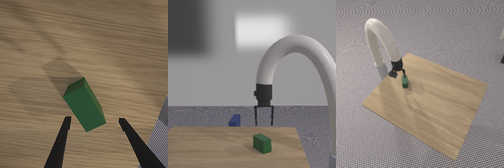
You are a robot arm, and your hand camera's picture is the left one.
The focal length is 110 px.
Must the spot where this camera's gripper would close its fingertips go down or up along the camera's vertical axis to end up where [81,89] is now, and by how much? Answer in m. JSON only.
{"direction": "up", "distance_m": 0.037}

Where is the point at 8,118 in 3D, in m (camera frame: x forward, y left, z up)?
(0.265, 0.189, -0.086)

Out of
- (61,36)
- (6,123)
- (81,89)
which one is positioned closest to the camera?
(81,89)

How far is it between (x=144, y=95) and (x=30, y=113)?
0.276 metres

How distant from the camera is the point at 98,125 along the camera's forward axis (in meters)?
0.199

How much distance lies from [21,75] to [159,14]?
0.973 feet

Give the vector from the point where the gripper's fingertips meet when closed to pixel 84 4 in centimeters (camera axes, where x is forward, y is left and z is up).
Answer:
(5.1, 1.4, 18.9)

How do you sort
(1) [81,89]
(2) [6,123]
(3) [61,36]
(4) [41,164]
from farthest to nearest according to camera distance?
(4) [41,164]
(2) [6,123]
(3) [61,36]
(1) [81,89]

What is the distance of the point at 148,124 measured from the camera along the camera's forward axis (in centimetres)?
26.9

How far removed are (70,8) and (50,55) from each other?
9.4 centimetres

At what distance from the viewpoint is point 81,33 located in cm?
20.6

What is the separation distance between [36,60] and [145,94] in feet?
0.821

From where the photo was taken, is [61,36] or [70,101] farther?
[61,36]

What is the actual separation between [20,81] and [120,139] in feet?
0.943

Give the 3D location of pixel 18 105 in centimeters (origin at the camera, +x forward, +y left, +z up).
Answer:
(25.4, 15.6, -5.1)

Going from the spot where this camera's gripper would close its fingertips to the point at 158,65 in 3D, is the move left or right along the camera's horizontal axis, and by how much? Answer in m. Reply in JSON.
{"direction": "right", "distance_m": 0.142}

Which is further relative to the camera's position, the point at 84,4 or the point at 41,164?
the point at 41,164

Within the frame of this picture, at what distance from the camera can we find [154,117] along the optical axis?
0.262 m

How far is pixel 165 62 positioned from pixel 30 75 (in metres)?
0.287

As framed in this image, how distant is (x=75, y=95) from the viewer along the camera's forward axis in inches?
7.12

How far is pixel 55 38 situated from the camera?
0.209 meters

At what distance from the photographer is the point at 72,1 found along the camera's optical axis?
0.191m

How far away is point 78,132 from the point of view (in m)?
0.277

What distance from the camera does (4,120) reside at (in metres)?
0.267

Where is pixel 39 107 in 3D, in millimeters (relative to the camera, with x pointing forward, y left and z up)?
(256, 107, -57)

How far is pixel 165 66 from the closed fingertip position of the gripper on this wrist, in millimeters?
196

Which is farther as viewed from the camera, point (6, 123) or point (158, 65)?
point (6, 123)
